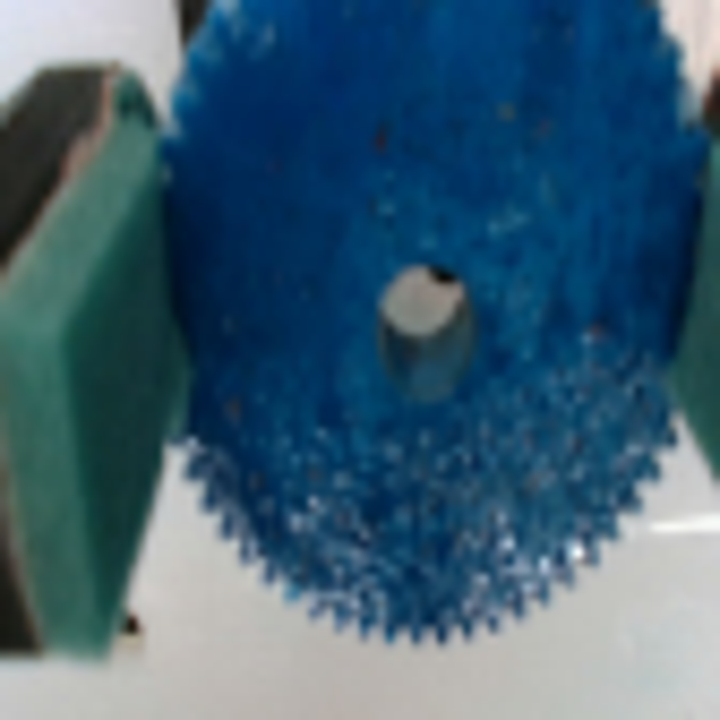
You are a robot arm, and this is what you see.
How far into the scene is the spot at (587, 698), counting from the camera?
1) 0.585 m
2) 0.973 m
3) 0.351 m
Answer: 3
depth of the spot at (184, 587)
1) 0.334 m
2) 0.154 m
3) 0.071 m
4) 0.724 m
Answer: 1
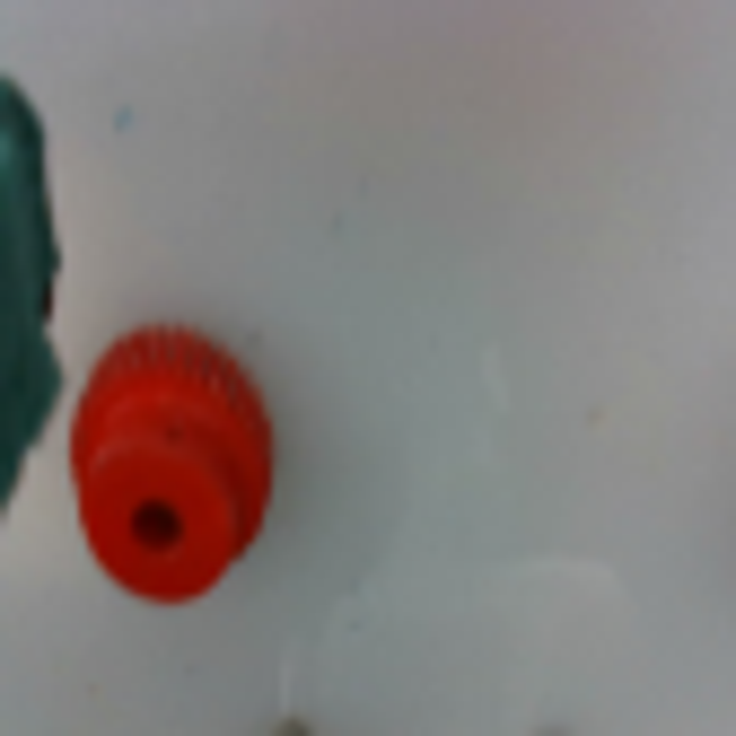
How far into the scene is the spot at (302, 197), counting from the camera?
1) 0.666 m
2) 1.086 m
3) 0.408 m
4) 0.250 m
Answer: 4
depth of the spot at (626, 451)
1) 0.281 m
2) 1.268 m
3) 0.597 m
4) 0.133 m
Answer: 1
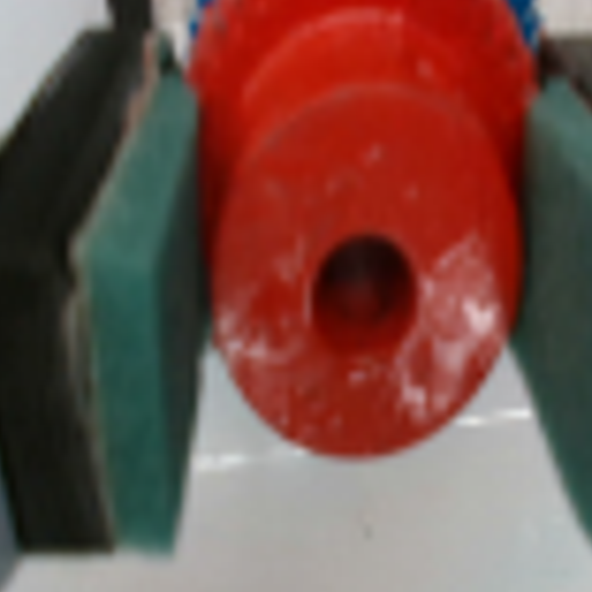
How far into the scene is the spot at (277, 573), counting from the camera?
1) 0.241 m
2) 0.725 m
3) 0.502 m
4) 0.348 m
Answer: 4
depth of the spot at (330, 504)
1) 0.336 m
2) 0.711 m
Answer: 1
